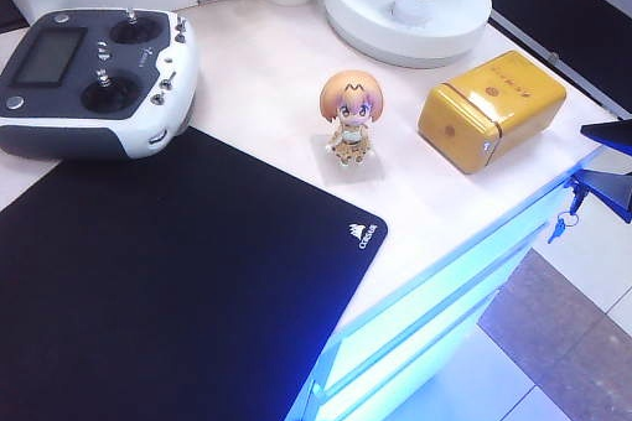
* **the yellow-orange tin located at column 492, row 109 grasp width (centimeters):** 9
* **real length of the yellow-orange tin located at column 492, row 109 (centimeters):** 15
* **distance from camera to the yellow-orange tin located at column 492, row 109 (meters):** 0.54
